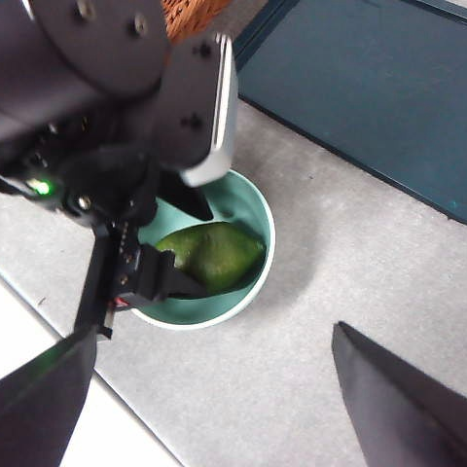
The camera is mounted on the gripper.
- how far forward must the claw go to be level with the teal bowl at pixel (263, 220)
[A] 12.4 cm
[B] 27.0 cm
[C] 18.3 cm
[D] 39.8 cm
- [C]
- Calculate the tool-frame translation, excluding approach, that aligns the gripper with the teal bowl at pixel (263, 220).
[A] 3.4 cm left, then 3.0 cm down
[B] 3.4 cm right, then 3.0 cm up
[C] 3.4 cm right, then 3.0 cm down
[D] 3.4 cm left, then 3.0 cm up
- [C]
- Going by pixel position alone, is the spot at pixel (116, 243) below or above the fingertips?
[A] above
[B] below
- [A]
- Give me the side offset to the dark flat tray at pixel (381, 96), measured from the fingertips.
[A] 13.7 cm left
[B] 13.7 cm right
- [B]
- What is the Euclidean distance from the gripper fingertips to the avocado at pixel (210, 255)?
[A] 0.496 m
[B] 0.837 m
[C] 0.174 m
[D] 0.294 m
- [C]
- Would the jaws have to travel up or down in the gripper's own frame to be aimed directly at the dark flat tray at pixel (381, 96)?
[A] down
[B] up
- [B]
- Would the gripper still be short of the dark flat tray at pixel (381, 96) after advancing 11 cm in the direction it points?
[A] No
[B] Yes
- [B]
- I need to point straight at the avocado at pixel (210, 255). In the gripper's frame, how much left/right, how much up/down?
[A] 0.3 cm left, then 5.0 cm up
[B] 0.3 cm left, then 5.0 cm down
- [B]
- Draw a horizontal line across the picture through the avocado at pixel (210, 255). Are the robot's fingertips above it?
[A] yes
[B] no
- [B]
